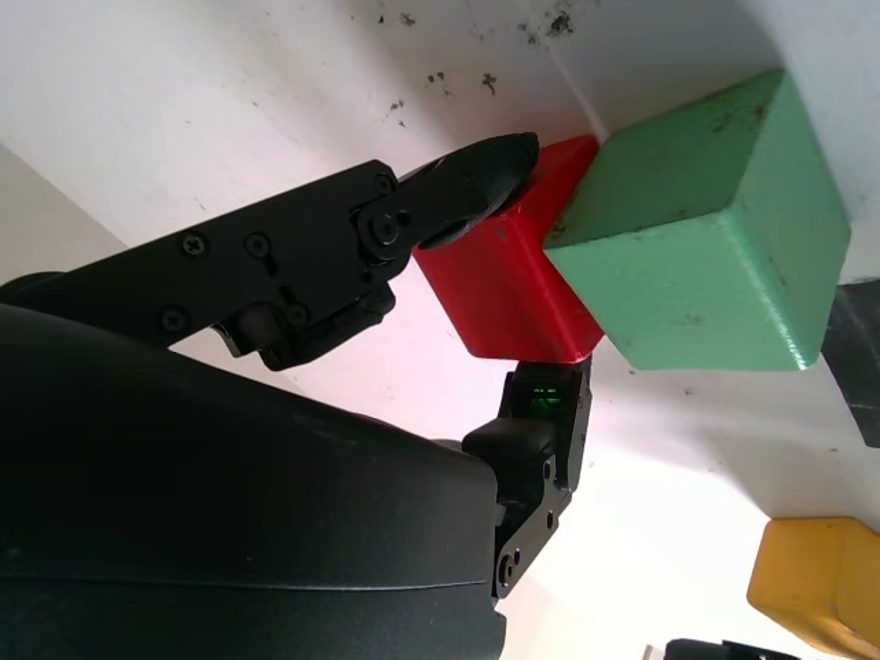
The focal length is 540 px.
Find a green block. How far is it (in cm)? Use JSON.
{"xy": [701, 237], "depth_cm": 10.3}
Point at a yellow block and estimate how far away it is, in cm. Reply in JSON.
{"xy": [814, 585], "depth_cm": 24.0}
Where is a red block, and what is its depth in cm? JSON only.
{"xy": [512, 308], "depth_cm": 14.5}
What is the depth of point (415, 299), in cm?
29.2
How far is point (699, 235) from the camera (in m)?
0.10
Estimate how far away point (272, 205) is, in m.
0.09
